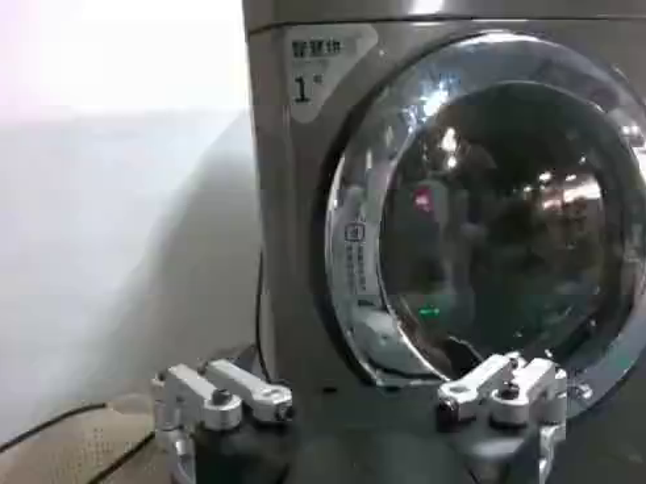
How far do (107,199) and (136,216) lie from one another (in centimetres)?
8.4

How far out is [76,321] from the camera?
1.160m

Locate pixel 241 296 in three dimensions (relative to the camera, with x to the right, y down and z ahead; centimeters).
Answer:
(-23.2, 15.6, 125.0)

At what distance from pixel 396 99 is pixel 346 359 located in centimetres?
35.1

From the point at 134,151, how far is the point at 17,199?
12.11 inches

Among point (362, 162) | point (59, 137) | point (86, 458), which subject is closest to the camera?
point (362, 162)

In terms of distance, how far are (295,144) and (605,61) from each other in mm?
473

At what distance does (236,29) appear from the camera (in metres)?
1.222

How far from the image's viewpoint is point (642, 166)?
0.617m

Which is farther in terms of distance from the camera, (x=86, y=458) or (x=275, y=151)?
(x=86, y=458)

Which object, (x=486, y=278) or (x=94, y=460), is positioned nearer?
(x=486, y=278)

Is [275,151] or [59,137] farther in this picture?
[59,137]

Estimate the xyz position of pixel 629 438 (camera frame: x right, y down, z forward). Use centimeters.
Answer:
(49.9, 32.0, 68.2)

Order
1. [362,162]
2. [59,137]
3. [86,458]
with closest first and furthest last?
[362,162] < [86,458] < [59,137]

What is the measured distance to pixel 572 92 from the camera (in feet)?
1.968

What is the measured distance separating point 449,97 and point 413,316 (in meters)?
0.302

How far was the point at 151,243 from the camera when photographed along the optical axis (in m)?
1.191

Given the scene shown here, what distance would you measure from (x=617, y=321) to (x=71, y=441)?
1.094 meters

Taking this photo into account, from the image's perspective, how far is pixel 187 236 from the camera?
1211 mm

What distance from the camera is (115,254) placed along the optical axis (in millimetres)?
1171

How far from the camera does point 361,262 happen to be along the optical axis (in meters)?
0.556

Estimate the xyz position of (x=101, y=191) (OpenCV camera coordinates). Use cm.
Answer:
(-58.1, -13.3, 115.8)

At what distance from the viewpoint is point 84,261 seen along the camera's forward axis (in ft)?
3.793
